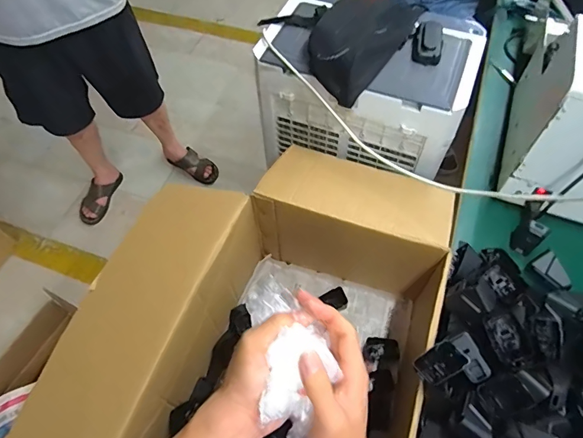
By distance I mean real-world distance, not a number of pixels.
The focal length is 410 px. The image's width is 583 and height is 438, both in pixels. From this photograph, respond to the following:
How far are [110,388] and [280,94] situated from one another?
0.653m

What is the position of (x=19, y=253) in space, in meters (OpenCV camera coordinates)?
(-1.115, 0.142, 1.692)

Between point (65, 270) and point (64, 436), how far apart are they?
136.9 cm

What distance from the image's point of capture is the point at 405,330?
0.914m

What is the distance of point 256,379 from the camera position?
36.1 cm

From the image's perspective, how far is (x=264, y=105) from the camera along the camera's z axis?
3.096 ft

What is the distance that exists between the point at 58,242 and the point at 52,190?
0.932 ft

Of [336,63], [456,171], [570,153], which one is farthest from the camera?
[456,171]

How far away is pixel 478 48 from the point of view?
85.1cm

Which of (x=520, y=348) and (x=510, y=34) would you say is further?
(x=510, y=34)

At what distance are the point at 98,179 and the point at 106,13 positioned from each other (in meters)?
0.836

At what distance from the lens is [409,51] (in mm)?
859

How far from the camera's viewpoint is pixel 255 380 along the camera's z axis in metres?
0.360

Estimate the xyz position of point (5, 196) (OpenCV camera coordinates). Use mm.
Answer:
(-1275, -99, 1835)

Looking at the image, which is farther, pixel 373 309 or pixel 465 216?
pixel 373 309

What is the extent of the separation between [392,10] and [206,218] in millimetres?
567

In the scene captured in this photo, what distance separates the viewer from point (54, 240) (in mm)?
1763

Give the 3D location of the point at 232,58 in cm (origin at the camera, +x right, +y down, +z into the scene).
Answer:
(-37.5, -102.0, 262.8)

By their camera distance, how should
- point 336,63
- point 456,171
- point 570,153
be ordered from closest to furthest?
point 570,153, point 336,63, point 456,171

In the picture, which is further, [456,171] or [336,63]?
[456,171]

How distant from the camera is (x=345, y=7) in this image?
83.9 centimetres

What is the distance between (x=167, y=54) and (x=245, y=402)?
2.447 m

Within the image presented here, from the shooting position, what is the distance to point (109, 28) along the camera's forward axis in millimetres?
1200
